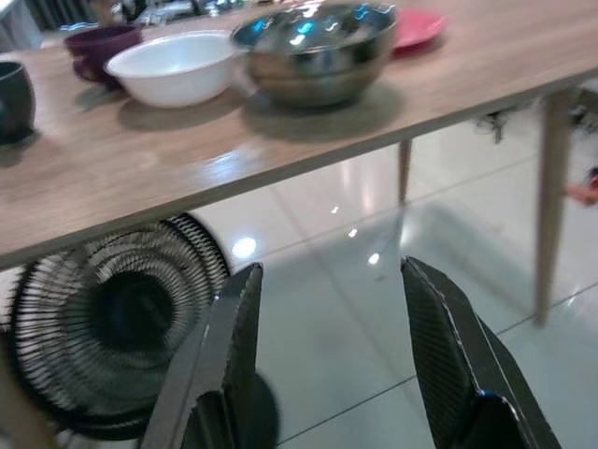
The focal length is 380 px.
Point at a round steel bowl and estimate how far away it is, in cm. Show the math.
Location: (316, 50)
Edge pixels: (245, 54), (388, 54)
Apparent size = 388 - 245 = 143 px
True size ≈ 13.9 cm
Distance from the camera = focal length * true size / apparent size = 380 * 13.9 / 143 = 36.9 cm
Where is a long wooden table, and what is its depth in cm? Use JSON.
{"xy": [141, 158], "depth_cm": 35.4}
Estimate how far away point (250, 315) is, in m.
0.09
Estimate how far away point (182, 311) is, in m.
0.55
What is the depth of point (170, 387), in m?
0.07
